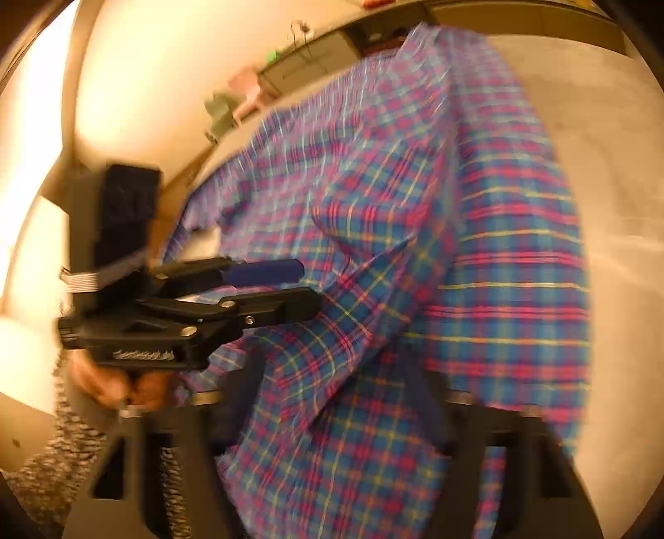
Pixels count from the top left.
Prompt: Which one is more in the foreground, the spot at pixel x=193, y=263 or the spot at pixel x=219, y=319?
Response: The spot at pixel x=219, y=319

Prompt: Work out which of the spot at pixel x=219, y=267 and the spot at pixel x=247, y=307 is closer to the camera.
Response: The spot at pixel x=247, y=307

Prompt: Distance of the spot at pixel x=183, y=292 from camera < 40 centimetres? (yes/no)
Response: Yes

